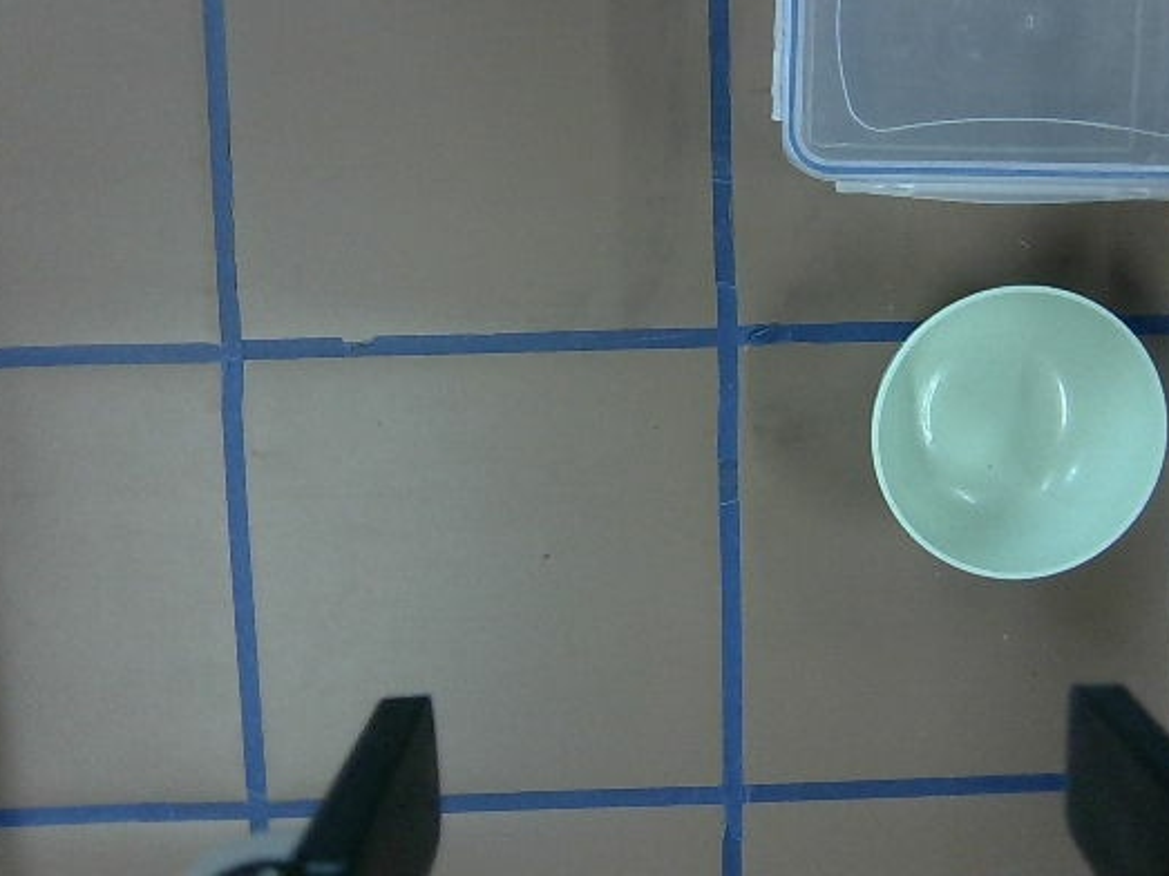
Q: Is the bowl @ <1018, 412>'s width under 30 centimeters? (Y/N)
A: Y
